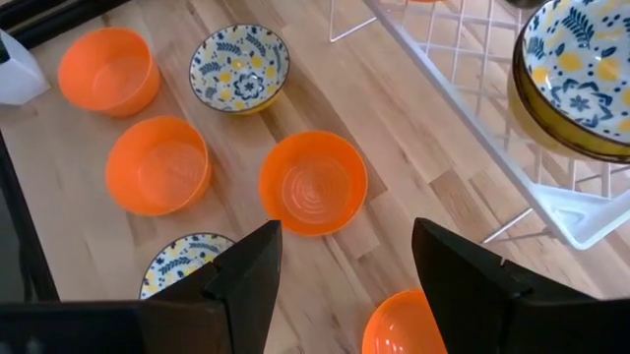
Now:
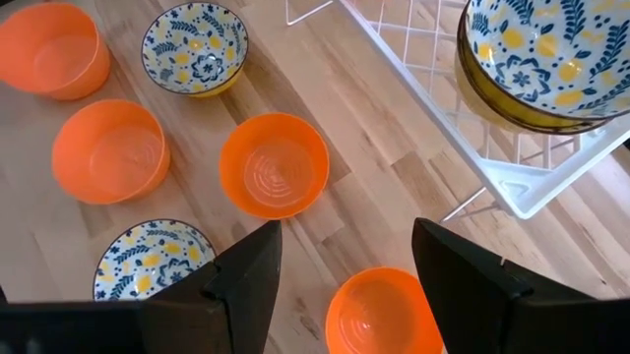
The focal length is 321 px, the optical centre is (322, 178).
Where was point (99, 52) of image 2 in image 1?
[151, 72]
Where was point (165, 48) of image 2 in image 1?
[210, 68]
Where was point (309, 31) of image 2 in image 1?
[347, 49]
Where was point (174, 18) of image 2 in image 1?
[220, 39]
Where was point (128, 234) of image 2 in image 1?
[172, 246]
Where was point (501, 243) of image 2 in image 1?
[546, 267]
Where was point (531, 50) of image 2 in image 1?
[590, 74]
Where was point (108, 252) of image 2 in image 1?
[154, 262]
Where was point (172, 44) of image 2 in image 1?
[217, 64]
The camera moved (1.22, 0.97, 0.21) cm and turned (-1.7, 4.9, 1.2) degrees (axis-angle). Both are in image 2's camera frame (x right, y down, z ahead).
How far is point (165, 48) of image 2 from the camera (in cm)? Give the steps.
In image 1: (210, 68)
Lens distortion: small
Without the rotation = (210, 68) rotated by (1.7, -4.9, -1.2) degrees = (174, 56)
Shift in x = 174 - 165 = 9 px, too small to triangulate
Estimated depth ≈ 39.3 cm
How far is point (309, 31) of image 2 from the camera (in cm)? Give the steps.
In image 1: (347, 49)
Lens distortion: small
Without the rotation = (347, 49) rotated by (1.7, -4.9, -1.2) degrees = (317, 38)
Shift in x = 317 - 309 = 8 px, too small to triangulate
Estimated depth ≈ 44.1 cm
